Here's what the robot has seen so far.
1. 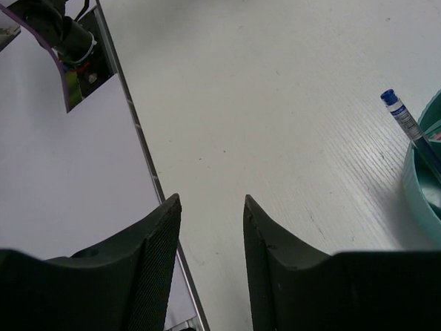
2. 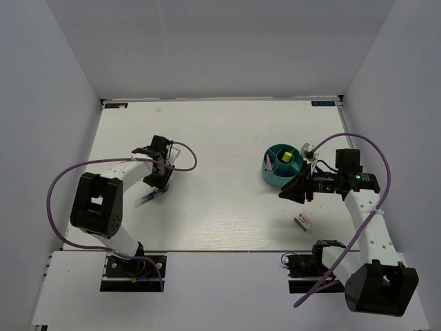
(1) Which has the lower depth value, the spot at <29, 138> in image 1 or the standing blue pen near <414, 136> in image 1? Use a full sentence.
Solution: Checking the spot at <29, 138> in image 1 against the standing blue pen near <414, 136> in image 1, the one with less depth is the standing blue pen near <414, 136> in image 1.
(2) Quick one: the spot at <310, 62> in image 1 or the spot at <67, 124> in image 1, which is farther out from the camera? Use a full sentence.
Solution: Comparing how far the spot at <67, 124> in image 1 and the spot at <310, 62> in image 1 are from the camera, the farther is the spot at <67, 124> in image 1.
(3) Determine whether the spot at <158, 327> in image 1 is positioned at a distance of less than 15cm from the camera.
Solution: yes
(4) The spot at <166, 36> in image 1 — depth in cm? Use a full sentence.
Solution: The spot at <166, 36> in image 1 appears at a camera distance of 48.2cm.
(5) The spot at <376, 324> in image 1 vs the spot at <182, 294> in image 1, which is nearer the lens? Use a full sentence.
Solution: Comparing how far the spot at <376, 324> in image 1 and the spot at <182, 294> in image 1 are from the camera, the nearer is the spot at <376, 324> in image 1.
